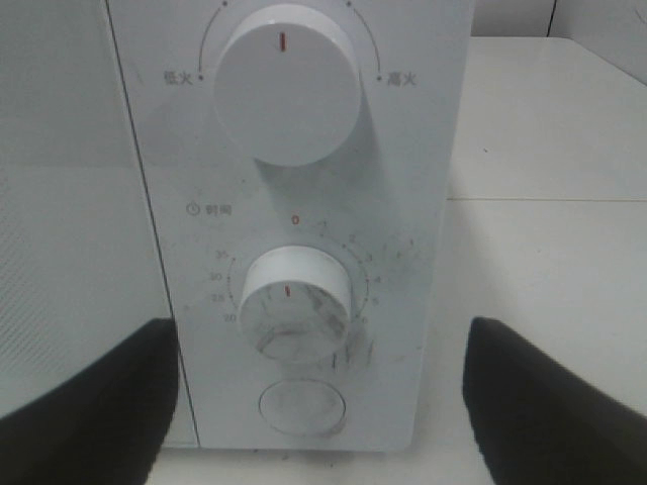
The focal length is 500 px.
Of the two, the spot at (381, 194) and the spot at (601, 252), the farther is the spot at (601, 252).
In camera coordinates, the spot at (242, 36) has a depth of 116 millimetres.
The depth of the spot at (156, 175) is 154 millimetres.
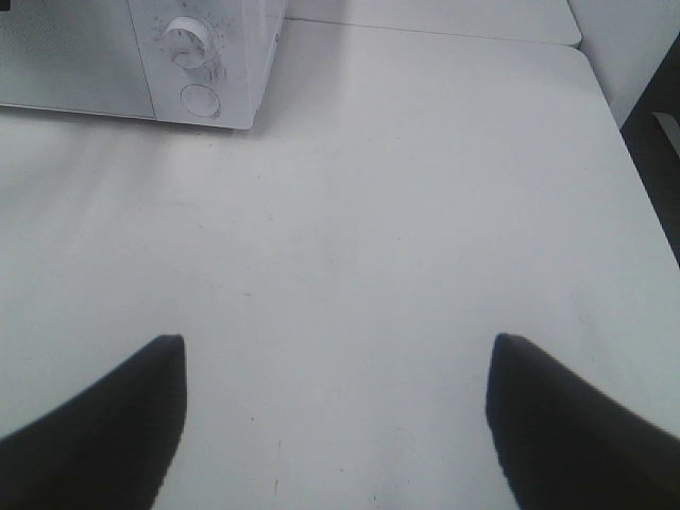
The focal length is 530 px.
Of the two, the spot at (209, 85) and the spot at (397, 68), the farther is the spot at (397, 68).
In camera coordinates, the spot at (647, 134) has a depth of 1911 millimetres.
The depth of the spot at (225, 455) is 341 millimetres.
